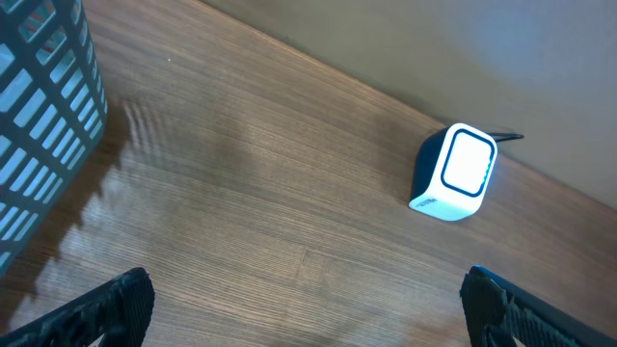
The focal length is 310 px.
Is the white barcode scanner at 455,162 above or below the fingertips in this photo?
Above
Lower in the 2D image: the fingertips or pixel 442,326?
Pixel 442,326
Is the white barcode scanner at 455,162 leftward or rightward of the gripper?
Right
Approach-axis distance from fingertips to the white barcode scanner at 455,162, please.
32.0 cm
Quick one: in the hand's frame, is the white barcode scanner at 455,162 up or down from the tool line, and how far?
Down: 10.0 cm
